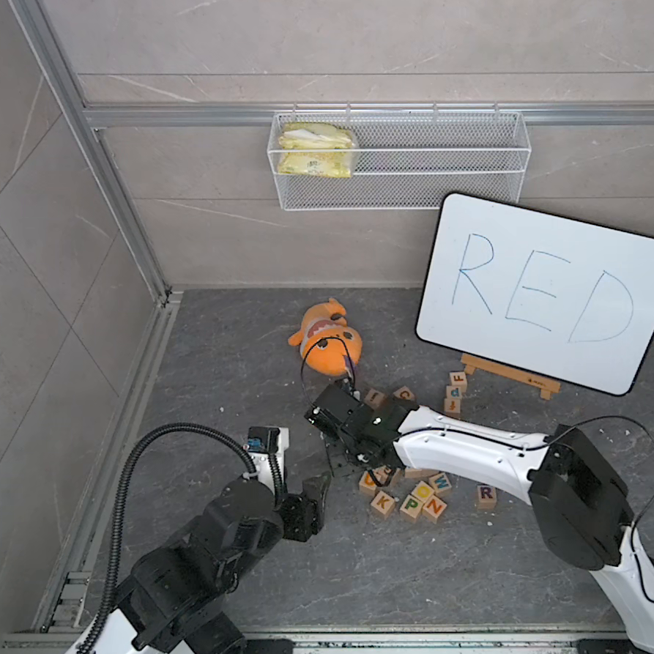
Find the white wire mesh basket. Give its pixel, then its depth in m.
(348, 157), 0.894 m
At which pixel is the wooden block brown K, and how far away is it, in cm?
(383, 502), 88.1 cm
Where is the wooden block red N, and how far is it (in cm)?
(434, 507), 87.5 cm
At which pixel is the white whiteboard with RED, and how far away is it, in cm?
(507, 285), 97.3 cm
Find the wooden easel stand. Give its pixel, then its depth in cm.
(547, 387), 101.0 cm
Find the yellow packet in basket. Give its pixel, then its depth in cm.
(322, 151), 89.4 cm
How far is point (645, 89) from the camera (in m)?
0.919
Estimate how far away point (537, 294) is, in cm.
96.5
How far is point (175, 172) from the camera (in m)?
1.041
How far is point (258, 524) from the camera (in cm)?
54.9
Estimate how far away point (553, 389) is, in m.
1.009
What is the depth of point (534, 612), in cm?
80.1
